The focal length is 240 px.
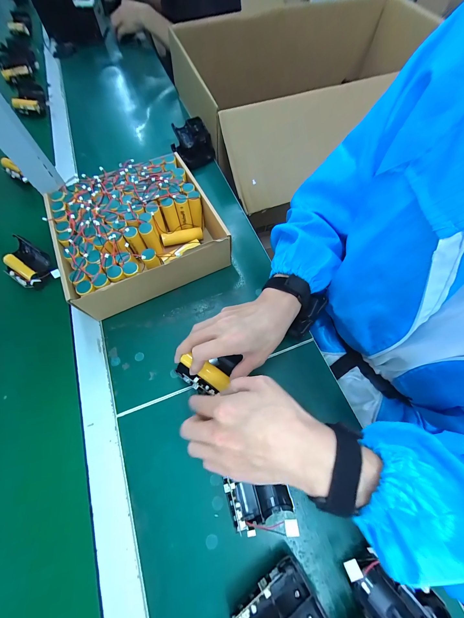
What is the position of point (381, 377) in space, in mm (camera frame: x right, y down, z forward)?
(226, 104, 363)

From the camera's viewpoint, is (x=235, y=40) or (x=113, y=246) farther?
(x=235, y=40)

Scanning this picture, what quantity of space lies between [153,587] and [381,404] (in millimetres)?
376

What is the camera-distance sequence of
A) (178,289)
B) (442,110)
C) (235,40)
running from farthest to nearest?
(235,40) > (178,289) > (442,110)

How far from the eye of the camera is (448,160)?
0.183m

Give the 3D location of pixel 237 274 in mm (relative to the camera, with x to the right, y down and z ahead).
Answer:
(9, -59, 414)

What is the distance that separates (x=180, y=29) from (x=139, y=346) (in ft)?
2.591

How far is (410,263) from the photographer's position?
0.754ft

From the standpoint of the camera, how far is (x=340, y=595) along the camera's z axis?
25.4 centimetres

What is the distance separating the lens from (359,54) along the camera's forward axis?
2.483 feet

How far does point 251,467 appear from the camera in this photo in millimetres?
204

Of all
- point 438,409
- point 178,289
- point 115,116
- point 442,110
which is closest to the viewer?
point 442,110

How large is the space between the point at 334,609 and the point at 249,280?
1.305 ft

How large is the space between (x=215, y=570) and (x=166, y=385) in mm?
205

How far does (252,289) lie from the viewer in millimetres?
398

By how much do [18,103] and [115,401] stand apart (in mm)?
871

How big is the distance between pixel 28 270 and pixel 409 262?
1.755 ft

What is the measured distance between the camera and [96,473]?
294mm

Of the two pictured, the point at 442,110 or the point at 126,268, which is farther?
the point at 126,268

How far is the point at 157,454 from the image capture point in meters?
0.300

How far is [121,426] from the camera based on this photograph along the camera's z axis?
1.046 ft

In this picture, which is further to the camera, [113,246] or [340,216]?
[113,246]

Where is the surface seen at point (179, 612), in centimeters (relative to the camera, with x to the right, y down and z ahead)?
(-5.4, 31.1, 24.6)
